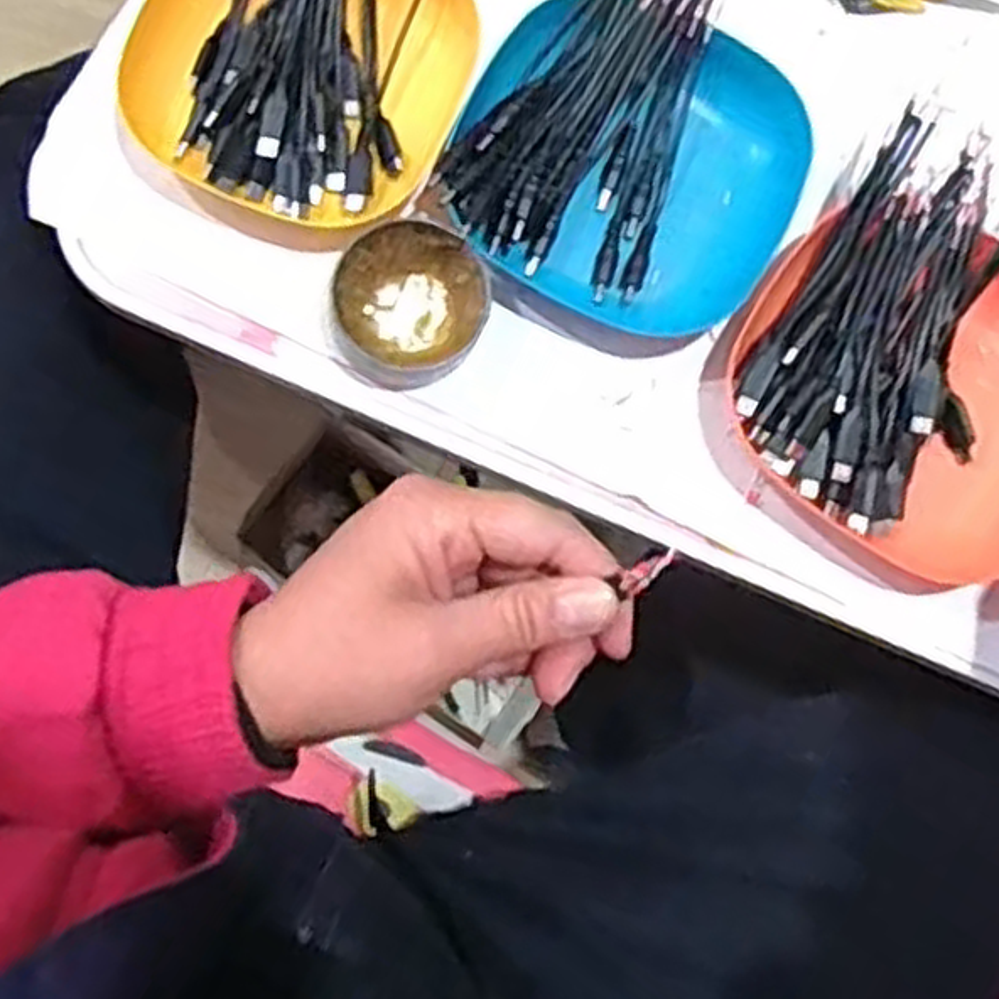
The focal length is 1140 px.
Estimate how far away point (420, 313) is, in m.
0.46
